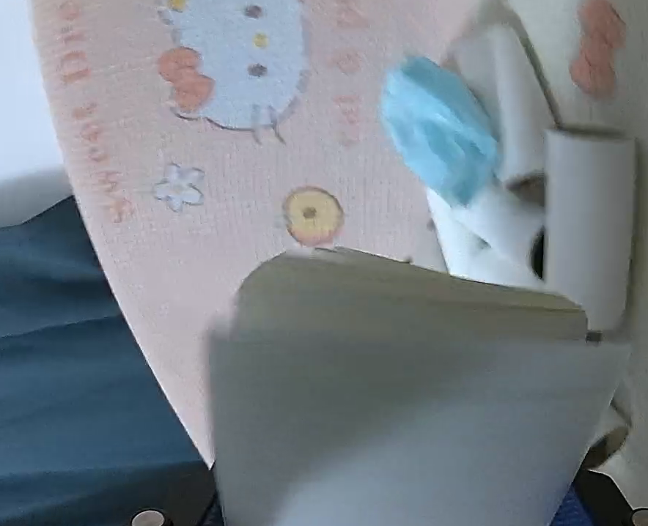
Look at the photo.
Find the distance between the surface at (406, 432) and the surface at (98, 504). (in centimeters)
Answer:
My estimate is 111.7 cm.
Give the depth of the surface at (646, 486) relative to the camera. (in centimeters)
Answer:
I'd estimate 18.7 cm.
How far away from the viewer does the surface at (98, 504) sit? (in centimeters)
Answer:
About 87.2 cm from the camera.
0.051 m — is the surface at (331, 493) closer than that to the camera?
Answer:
no
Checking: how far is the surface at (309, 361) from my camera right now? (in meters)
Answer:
It's about 0.069 m away.
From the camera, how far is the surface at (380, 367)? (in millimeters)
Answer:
It's about 68 mm away.
